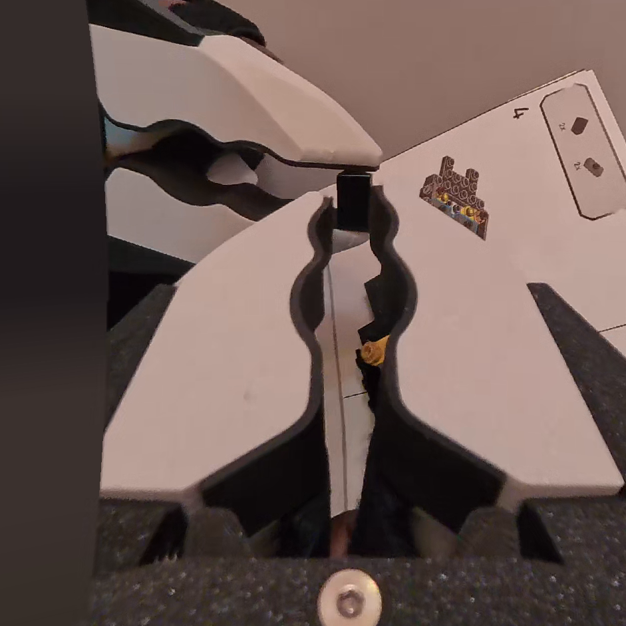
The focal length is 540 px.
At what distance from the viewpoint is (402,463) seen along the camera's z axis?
0.075 meters

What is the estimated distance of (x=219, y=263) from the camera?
10.2 cm

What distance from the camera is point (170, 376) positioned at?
3.23 inches

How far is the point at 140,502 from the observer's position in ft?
0.225

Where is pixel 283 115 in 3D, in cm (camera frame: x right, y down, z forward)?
(-0.8, -5.2, 13.4)

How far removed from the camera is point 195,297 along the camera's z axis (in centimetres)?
9.6

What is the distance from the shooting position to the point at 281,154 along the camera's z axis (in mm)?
137

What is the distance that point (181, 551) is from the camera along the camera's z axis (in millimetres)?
67

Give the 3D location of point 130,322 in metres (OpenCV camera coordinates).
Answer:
(-0.030, 0.001, 0.091)

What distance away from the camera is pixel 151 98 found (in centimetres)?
14.7

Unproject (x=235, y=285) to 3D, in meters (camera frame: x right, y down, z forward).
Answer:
(-0.014, -0.006, 0.097)

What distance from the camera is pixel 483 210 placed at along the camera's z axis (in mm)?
189
